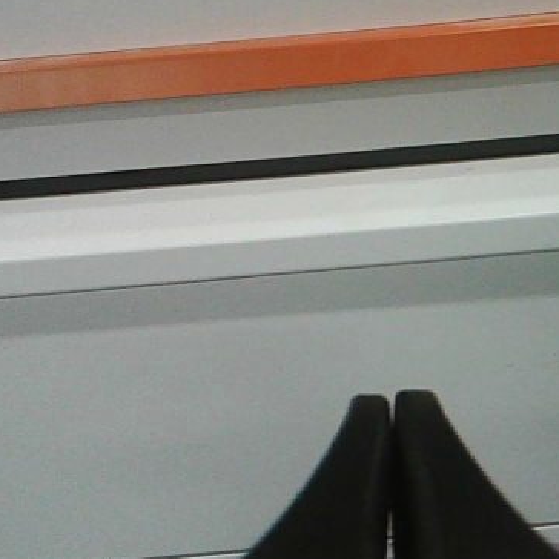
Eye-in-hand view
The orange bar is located 0.27 metres from the end effector's fingertips.
